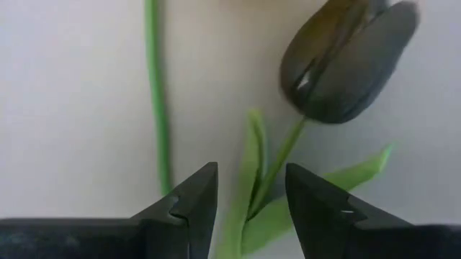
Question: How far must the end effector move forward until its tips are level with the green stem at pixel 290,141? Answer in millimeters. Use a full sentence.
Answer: To be level with the green stem at pixel 290,141, the gripper must still advance 7 mm.

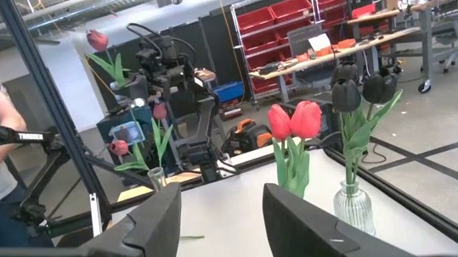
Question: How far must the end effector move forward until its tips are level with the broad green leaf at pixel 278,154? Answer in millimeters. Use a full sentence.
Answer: To be level with the broad green leaf at pixel 278,154, the gripper must still advance 239 mm.

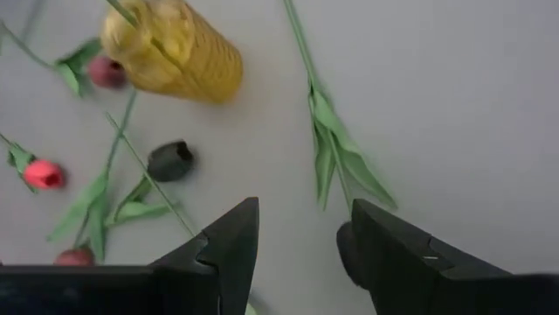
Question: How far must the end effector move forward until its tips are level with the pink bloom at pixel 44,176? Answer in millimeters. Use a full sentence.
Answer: To be level with the pink bloom at pixel 44,176, the gripper must still advance 214 mm.

